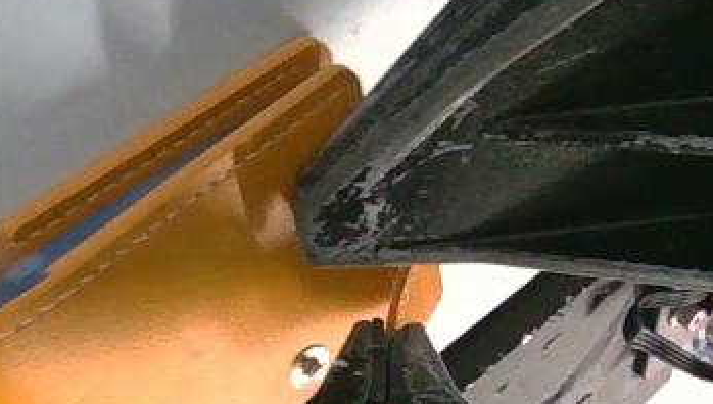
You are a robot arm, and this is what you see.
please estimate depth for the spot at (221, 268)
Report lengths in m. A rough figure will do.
About 0.14 meters.
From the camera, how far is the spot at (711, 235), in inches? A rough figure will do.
About 5 inches.
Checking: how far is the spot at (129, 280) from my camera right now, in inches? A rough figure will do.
About 5 inches.
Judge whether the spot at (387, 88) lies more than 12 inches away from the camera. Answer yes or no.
No.
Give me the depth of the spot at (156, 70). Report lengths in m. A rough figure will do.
About 0.13 meters.
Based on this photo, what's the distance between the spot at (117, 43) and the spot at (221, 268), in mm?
About 36 millimeters.
